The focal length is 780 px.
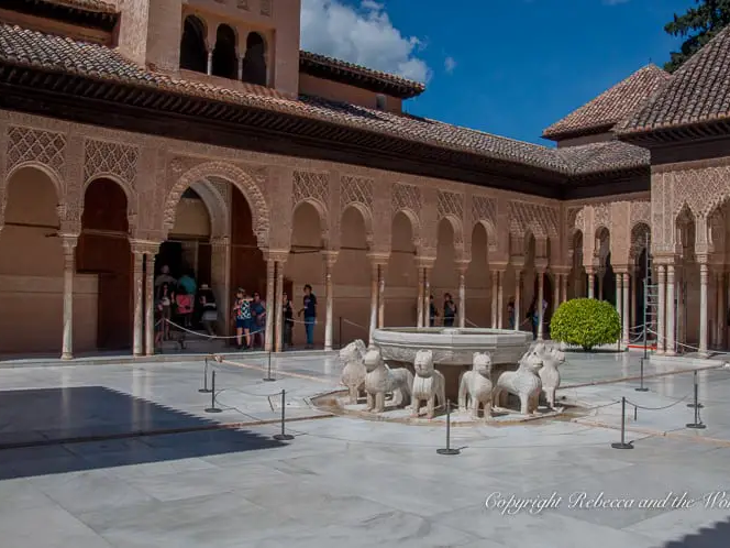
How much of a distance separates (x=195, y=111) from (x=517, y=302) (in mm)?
11845

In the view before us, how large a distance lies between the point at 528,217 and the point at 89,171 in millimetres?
13543

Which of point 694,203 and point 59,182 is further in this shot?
point 694,203

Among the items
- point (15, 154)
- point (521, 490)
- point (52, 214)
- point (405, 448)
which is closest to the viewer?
point (521, 490)

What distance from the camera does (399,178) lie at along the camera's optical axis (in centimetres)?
1991

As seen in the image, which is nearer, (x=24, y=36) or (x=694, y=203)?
(x=24, y=36)

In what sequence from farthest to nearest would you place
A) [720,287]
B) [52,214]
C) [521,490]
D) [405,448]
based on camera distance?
1. [720,287]
2. [52,214]
3. [405,448]
4. [521,490]

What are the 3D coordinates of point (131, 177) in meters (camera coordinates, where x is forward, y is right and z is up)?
(15.36, -4.62, 1.90)

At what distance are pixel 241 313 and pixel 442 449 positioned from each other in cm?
1111

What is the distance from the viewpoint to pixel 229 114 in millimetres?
16328

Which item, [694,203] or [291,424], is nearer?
[291,424]

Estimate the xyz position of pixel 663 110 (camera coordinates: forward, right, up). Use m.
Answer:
(18.78, 7.22, 3.95)

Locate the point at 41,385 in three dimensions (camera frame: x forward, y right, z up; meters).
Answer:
(11.30, -4.71, -1.62)

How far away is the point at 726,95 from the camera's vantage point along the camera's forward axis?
17734mm

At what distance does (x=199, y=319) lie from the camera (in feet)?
64.7

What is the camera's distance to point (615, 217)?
898 inches

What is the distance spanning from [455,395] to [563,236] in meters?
16.2

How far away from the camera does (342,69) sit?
21844 millimetres

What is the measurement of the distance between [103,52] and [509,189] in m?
12.1

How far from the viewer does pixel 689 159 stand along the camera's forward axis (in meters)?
18.7

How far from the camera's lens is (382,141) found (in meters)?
18.9

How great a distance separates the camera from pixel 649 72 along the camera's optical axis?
29141mm

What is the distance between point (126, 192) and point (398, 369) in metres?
8.39
